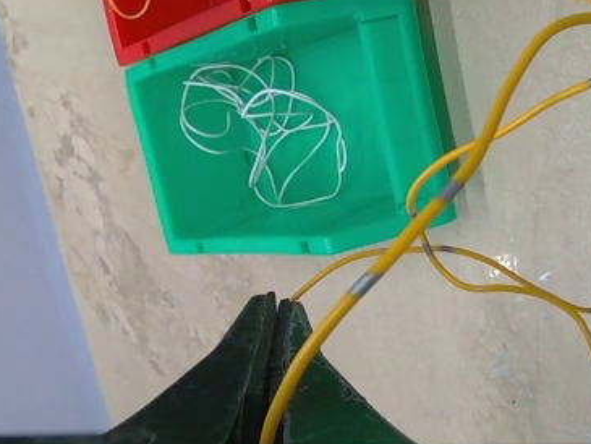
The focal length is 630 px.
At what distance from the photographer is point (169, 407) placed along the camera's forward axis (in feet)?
0.284

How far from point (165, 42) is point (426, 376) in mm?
251

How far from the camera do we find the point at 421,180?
29.8 centimetres

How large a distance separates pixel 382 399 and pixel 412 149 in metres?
0.194

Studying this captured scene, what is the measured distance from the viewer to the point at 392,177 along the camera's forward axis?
0.311 metres

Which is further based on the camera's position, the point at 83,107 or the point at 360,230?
the point at 83,107

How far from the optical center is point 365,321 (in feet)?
1.359

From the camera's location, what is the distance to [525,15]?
288mm

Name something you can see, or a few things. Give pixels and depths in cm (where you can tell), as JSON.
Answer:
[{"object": "table", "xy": [561, 405], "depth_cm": 33.3}, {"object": "yellow-and-grey cable", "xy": [493, 127]}, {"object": "white cable", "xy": [271, 130]}]

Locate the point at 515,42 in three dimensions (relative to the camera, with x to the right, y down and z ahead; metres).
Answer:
(0.105, -0.085, 0.295)

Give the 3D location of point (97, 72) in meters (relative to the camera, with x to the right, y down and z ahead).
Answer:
(-0.174, -0.132, 0.555)

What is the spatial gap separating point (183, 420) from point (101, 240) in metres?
0.586

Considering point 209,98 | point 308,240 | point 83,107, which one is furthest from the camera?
point 83,107

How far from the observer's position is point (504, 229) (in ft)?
1.070

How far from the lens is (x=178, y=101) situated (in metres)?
0.397

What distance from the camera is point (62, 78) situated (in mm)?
603

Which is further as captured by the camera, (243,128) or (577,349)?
(243,128)

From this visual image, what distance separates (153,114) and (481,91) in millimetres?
196
